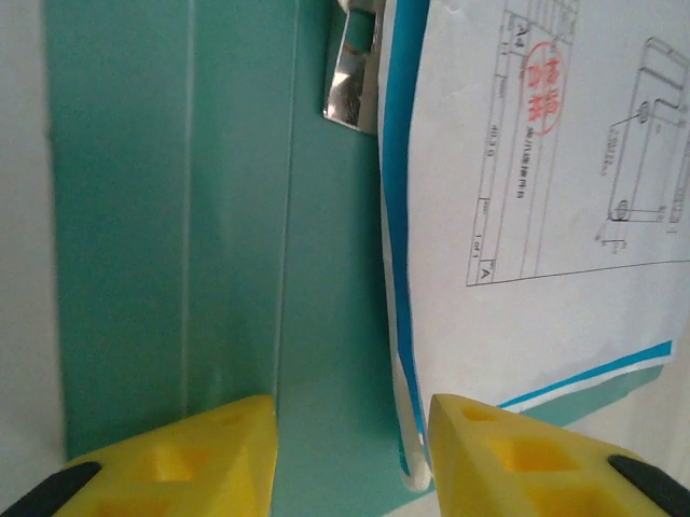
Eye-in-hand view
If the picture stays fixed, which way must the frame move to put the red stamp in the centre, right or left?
Right.
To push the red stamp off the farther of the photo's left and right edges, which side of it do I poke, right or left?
Right.
